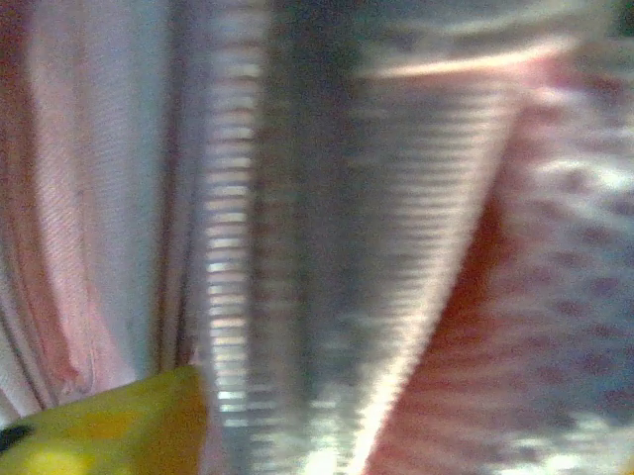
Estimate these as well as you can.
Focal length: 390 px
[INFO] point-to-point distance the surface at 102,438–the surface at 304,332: 3.9 cm.
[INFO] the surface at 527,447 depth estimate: 5.7 cm.
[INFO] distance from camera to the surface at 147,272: 10.3 cm.
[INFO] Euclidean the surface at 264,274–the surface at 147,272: 4.3 cm.
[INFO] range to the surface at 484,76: 7.7 cm.
